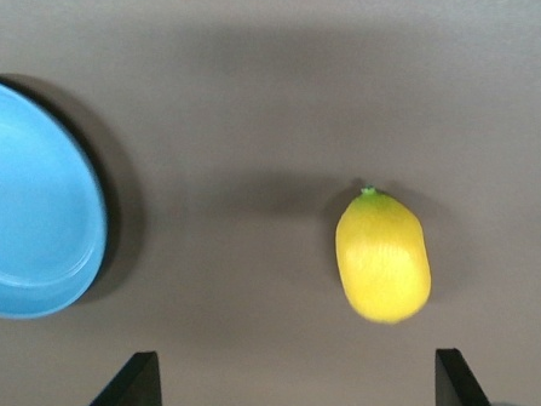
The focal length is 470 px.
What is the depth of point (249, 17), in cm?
30.4
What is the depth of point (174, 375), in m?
0.41
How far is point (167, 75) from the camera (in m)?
0.33
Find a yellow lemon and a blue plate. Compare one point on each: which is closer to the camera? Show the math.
Yellow lemon: at (384, 257), depth ≈ 28.5 cm
Blue plate: at (12, 196), depth ≈ 36.5 cm
Depths: 28.5 < 36.5
Closer to the camera: yellow lemon
